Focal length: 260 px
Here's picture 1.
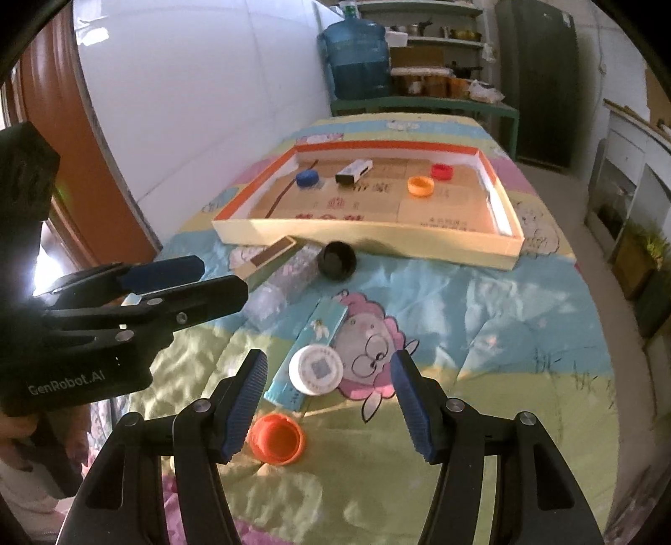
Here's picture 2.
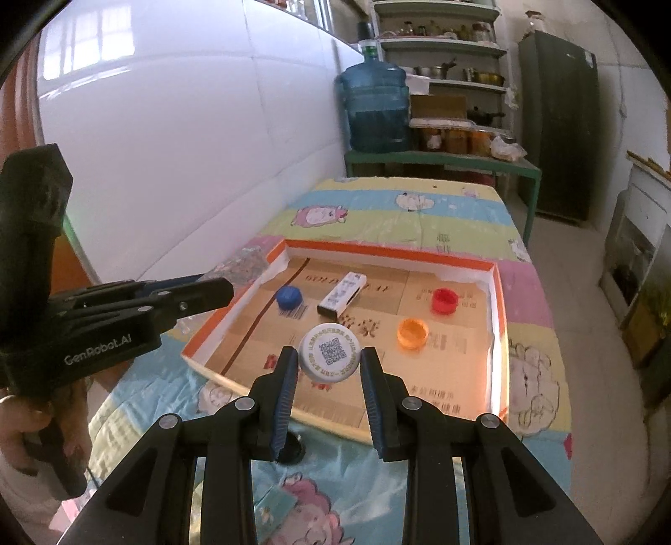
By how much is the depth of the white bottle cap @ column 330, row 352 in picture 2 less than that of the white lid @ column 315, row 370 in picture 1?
2.1 centimeters
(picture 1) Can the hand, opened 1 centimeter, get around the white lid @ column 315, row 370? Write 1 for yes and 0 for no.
0
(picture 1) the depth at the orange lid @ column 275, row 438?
12.8 centimeters
